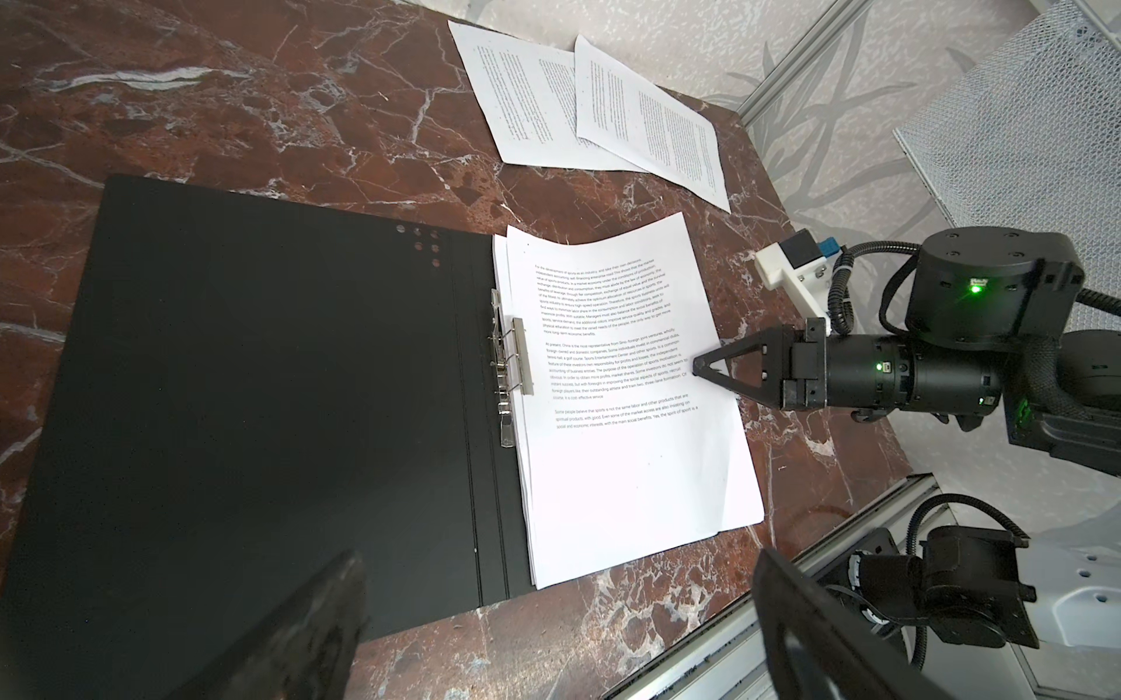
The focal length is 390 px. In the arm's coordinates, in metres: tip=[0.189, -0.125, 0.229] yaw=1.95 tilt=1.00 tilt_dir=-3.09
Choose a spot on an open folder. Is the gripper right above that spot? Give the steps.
Open folder: pixel (273, 375)
Where the gripper would land: (408, 564)
Error right in the image ≈ -0.107 m
Error up in the image ≈ 0.112 m
Image right, in the arm's axes = (cos(yaw), sin(yaw)) = (cos(1.95), sin(1.95)) = (-0.370, 0.929)
Image up, in the arm's axes = (-sin(yaw), cos(yaw)) = (-0.929, -0.370)
Move = error right × image right + error up × image up = -0.107 × (-0.370, 0.929) + 0.112 × (-0.929, -0.370) = (-0.064, -0.141) m
Target = tip + move = (0.189, -0.125) + (-0.064, -0.141) = (0.125, -0.266) m
Distance to move = √((-0.064)² + (-0.141)²) = 0.155 m
Lined up (within 0.02 m)? 0.155 ≥ 0.02, so no
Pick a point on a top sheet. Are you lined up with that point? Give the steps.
Top sheet: pixel (606, 315)
Where the gripper would land: (408, 564)
Error right in the image ≈ 0.172 m
Error up in the image ≈ 0.227 m
Image right, in the arm's axes = (cos(yaw), sin(yaw)) = (cos(1.95), sin(1.95)) = (-0.370, 0.929)
Image up, in the arm's axes = (-sin(yaw), cos(yaw)) = (-0.929, -0.370)
Move = error right × image right + error up × image up = 0.172 × (-0.370, 0.929) + 0.227 × (-0.929, -0.370) = (-0.275, 0.076) m
Target = tip + move = (0.189, -0.125) + (-0.275, 0.076) = (-0.086, -0.049) m
Distance to move = √((-0.275)² + 0.076²) = 0.285 m
Lined up (within 0.02 m)? 0.285 ≥ 0.02, so no
